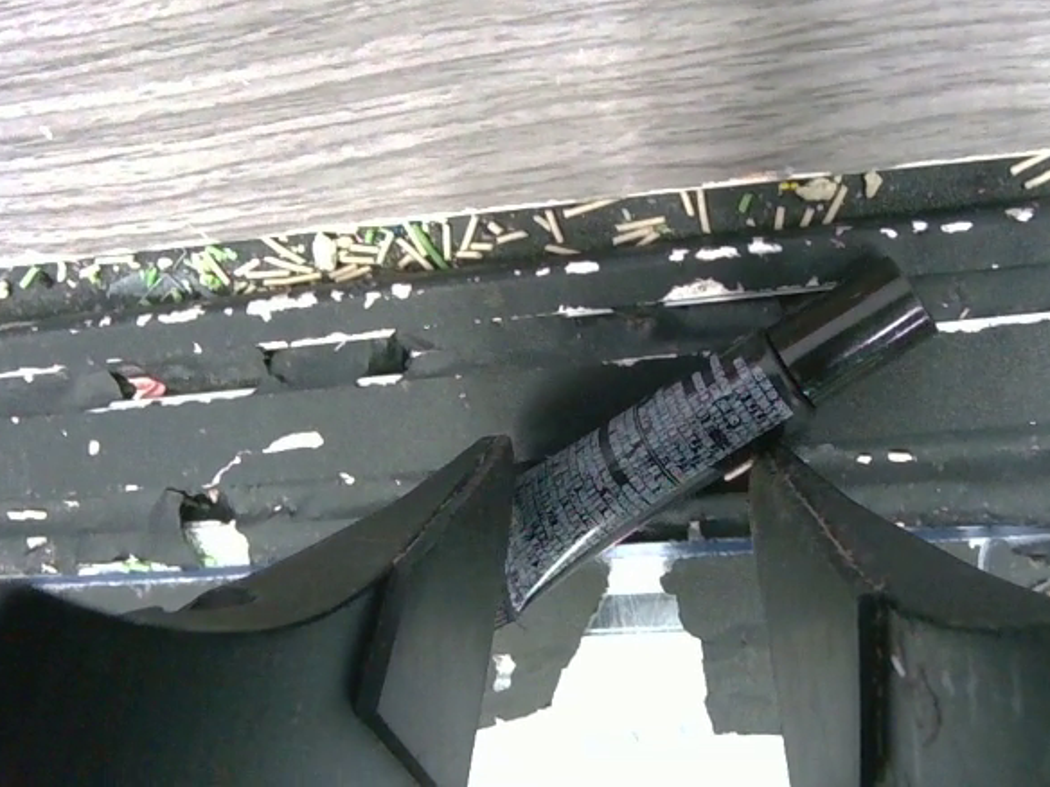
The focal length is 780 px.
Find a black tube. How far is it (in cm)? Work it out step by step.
Position in the image: (671, 444)
Endpoints: (663, 387), (722, 474)
Size in pixels = sqrt((722 - 663)^2 + (474 - 387)^2) = 105 px
Physical size: about 1.9 cm
Depth = focal length * physical size / size in pixels = 780 * 1.9 / 105 = 14.1 cm
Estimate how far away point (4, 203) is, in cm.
15.8
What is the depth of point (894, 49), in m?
0.129
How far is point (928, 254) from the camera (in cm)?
13.7
